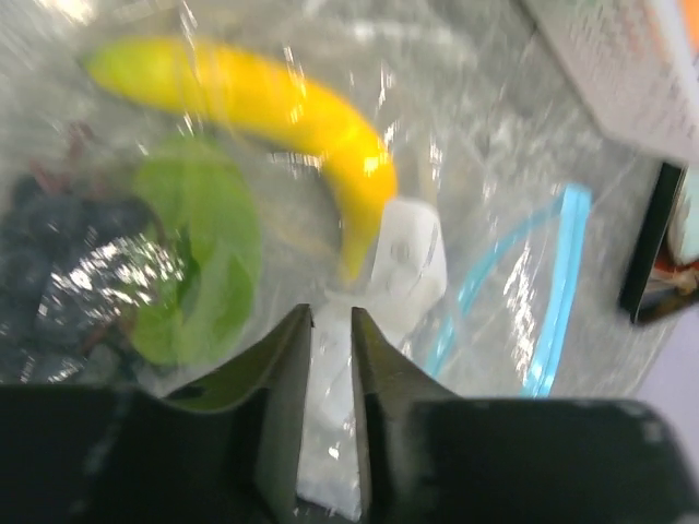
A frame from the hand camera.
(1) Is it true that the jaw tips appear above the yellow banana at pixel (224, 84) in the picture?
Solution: no
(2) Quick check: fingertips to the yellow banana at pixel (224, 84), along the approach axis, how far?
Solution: 9.5 centimeters
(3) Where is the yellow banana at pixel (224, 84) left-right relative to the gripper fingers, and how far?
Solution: 4.9 centimeters to the left
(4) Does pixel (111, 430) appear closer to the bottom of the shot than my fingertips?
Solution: yes
